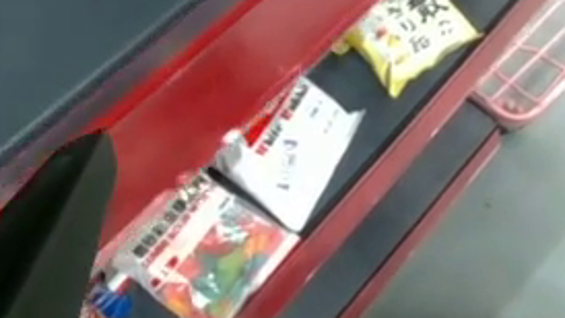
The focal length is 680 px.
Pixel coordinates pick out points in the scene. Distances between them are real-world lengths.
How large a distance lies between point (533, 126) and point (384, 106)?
726 mm

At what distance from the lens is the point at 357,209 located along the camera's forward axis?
677mm

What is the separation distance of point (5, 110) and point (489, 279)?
1106 mm

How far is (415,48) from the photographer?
0.71m

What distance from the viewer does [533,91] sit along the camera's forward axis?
1290 millimetres

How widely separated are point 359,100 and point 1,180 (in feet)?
1.76

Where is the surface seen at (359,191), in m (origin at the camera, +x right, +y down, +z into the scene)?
(0.077, 0.032, 0.669)

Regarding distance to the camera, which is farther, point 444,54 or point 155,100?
point 444,54

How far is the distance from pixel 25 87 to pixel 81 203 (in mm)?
100

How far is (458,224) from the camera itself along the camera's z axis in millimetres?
1214

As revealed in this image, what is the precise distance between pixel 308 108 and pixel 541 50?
81.5 cm

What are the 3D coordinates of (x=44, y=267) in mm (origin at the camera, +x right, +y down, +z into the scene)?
(-35, 16, 100)

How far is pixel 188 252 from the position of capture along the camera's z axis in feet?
1.95

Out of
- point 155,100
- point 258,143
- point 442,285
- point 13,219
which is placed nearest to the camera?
point 13,219

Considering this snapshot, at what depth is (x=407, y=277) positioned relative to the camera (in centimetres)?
116.3

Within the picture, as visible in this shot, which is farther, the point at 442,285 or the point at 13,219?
the point at 442,285

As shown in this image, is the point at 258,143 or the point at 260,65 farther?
the point at 258,143

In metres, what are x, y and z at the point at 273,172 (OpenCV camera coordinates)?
(-0.009, 0.013, 0.636)

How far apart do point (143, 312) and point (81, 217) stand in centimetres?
49.4

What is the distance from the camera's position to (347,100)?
0.70 m

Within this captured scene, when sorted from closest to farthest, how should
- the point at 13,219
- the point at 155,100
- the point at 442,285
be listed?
the point at 13,219
the point at 155,100
the point at 442,285

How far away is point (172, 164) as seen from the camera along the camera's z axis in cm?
22.1

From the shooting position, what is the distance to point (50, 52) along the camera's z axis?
20.9 centimetres
